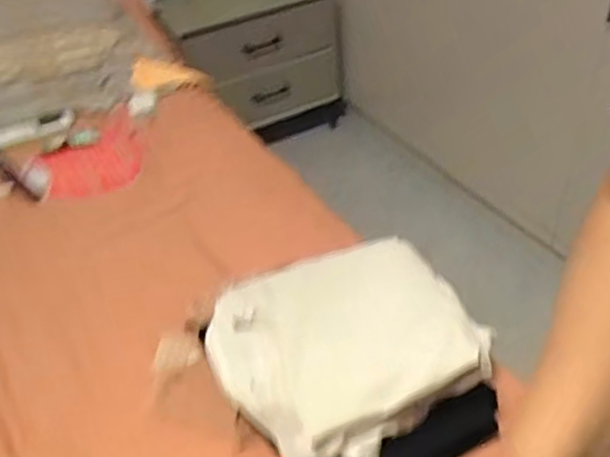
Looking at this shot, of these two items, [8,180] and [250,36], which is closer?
[8,180]

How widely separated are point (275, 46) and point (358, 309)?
4.691ft

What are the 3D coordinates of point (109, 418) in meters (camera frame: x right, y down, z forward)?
(-0.227, 0.227, 0.727)

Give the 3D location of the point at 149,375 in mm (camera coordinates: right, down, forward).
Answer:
(-190, 186, 765)

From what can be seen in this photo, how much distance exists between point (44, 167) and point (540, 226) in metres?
1.148

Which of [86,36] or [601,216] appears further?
[86,36]

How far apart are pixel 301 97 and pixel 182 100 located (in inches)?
30.66

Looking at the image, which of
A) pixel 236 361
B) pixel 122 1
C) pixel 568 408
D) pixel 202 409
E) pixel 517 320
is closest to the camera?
pixel 568 408

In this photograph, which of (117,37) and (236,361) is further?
(117,37)

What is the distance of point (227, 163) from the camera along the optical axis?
1.177 metres

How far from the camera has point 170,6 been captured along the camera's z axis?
179.1 cm

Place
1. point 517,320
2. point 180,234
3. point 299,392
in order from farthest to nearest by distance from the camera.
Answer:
point 517,320, point 180,234, point 299,392

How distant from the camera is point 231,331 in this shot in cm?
65.9

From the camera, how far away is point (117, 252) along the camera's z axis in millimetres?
976

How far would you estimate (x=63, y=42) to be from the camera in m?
1.410

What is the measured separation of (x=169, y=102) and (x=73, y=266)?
483 mm

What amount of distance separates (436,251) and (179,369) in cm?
93.0

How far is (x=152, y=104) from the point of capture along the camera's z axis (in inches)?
50.90

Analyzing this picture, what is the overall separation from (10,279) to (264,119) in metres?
1.170

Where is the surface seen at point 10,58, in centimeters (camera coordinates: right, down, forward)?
(-62.6, -36.3, 139.4)

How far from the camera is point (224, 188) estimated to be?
44.24 inches

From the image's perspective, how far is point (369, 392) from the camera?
546 mm

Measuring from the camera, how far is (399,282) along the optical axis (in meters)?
0.658
